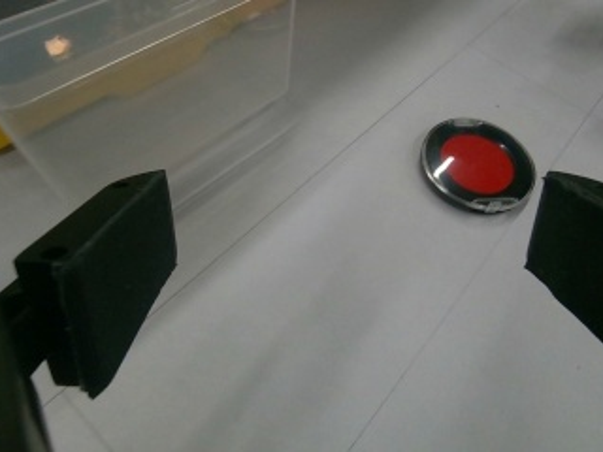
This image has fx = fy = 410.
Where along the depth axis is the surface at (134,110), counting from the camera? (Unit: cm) 22.8 centimetres
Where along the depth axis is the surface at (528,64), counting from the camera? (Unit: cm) 27.5 centimetres
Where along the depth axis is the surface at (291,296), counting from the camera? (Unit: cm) 17.8 centimetres
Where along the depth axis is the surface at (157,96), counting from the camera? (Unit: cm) 23.5 centimetres
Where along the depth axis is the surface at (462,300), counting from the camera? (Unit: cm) 18.1 centimetres
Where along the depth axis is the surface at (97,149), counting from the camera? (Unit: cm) 21.3 centimetres
